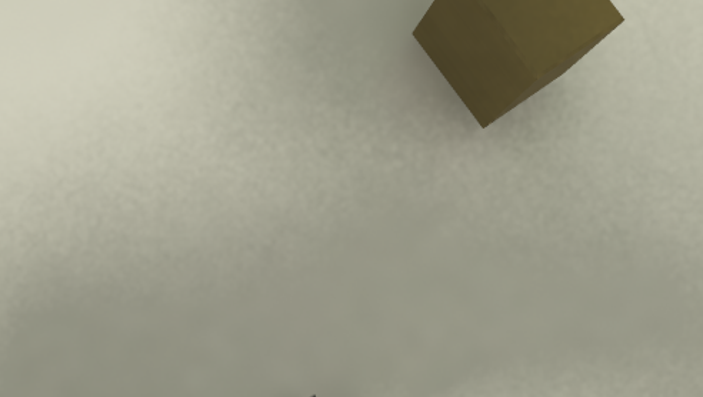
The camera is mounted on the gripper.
Determine the additional camera distance of the spot at (635, 144) over the cube at (515, 22). Answer in inches. Format: JSON
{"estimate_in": 1.2}
From where this photo was taken, how far away is the spot at (475, 373) in inches? Format: JSON
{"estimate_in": 6.3}
Distance of the spot at (30, 153) from the lens in inches? Format: JSON
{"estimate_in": 5.9}
Need depth of the spot at (583, 380) from the camera. Answer in inches. Format: JSON
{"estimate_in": 6.5}
